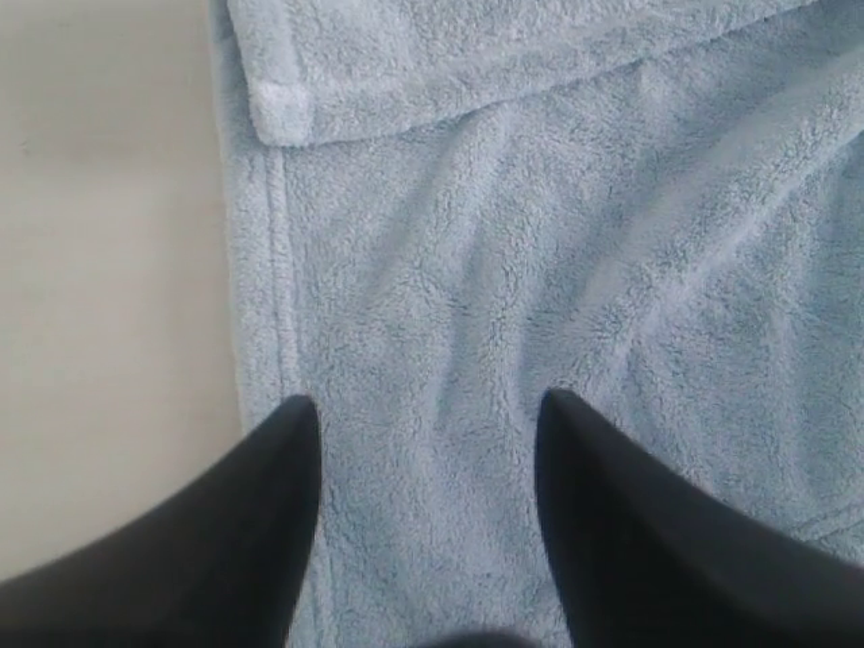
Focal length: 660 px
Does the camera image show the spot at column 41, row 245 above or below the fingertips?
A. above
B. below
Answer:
A. above
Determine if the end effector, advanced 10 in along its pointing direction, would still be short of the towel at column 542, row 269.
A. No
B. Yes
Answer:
A. No
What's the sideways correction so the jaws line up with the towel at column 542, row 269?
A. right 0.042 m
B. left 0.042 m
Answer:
A. right 0.042 m
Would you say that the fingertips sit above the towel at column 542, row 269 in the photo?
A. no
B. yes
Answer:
A. no
